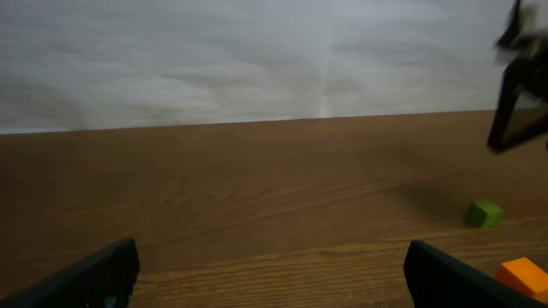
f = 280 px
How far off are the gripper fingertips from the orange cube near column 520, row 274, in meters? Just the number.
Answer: 0.227
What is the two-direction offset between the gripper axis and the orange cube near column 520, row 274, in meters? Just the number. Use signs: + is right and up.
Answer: 0.188, -0.098
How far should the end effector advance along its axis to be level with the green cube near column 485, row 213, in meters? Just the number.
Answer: 0.218
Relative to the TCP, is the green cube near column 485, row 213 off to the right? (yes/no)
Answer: yes
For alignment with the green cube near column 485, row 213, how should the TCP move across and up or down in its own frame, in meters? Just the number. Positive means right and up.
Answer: 0.272, -0.149
